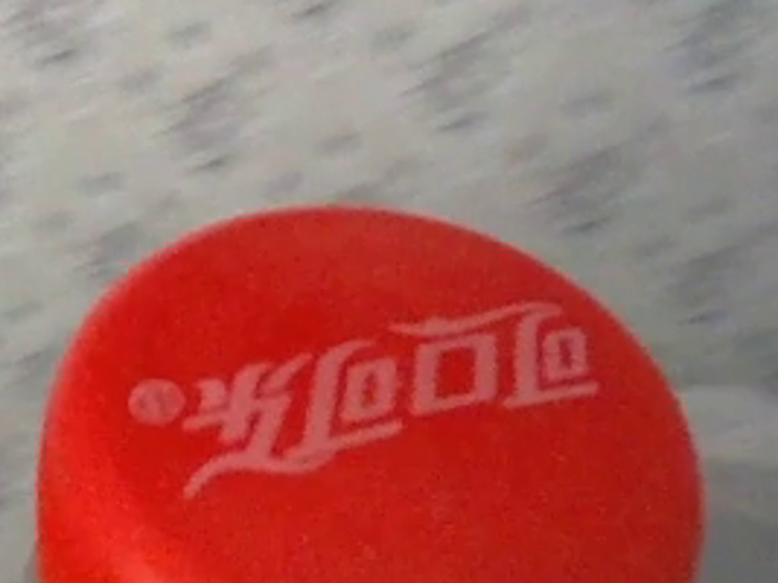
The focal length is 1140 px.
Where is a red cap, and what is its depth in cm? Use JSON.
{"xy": [374, 482], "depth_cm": 5.4}
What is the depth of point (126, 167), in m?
0.550
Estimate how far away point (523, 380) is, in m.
0.060
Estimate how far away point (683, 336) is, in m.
0.596
